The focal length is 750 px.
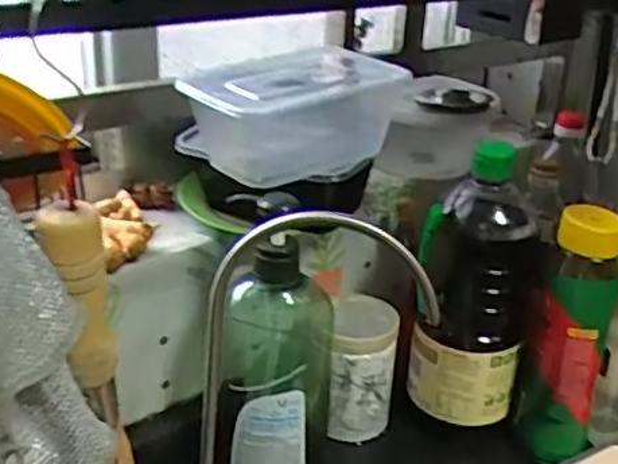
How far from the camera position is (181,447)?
0.673 m

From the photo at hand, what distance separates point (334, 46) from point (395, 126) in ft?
0.445

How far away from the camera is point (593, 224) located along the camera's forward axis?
2.129 feet

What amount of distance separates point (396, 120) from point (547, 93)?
0.315 meters

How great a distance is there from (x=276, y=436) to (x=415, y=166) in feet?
1.260

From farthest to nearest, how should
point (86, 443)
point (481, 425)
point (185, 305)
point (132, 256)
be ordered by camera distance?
point (481, 425) > point (185, 305) > point (132, 256) > point (86, 443)

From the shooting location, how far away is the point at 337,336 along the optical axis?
0.695 meters

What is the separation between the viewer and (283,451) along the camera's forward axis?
24.54 inches

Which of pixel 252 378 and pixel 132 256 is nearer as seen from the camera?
pixel 132 256

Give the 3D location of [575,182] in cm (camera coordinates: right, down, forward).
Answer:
(29.8, -5.5, 84.2)

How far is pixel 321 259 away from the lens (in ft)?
2.490

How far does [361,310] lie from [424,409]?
11.8 centimetres

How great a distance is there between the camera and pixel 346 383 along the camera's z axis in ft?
2.345

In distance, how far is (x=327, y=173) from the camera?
0.600 metres

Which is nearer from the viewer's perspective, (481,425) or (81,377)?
(81,377)

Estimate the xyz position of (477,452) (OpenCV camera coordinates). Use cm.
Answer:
(16.1, 21.0, 71.8)

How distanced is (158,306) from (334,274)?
20.0 centimetres

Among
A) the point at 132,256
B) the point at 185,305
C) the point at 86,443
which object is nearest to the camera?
the point at 86,443

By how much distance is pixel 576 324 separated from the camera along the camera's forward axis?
2.162ft

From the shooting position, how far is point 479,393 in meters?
0.716

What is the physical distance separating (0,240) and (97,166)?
40.4cm

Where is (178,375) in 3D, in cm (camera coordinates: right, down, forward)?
(-11.9, 13.0, 68.0)

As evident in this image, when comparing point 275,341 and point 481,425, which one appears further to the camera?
point 481,425
